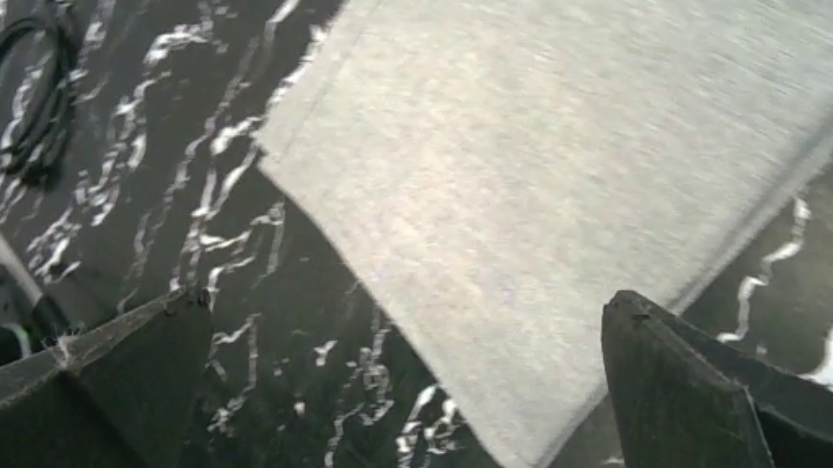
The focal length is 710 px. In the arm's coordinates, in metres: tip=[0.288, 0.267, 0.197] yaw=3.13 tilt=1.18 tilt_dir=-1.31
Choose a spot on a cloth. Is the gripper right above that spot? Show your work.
Cloth: pixel (620, 43)
Where the gripper would land: (644, 340)
Error right in the picture ≈ -0.001 m
Error up in the picture ≈ 0.133 m
Picture right, in the arm's axes = (cos(yaw), sin(yaw)) = (cos(3.13), sin(3.13)) = (-1.000, 0.012)
Picture up, in the arm's axes = (-sin(yaw), cos(yaw)) = (-0.012, -1.000)
Move = error right × picture right + error up × picture up = -0.001 × (-1.000, 0.012) + 0.133 × (-0.012, -1.000) = (-0.001, -0.133) m
New position = tip + move = (0.288, 0.267) + (-0.001, -0.133) = (0.287, 0.134) m
Length of the move = √((-0.001)² + (-0.133)²) = 0.133 m
Lined up (within 0.02 m)? 0.133 ≥ 0.02, so no
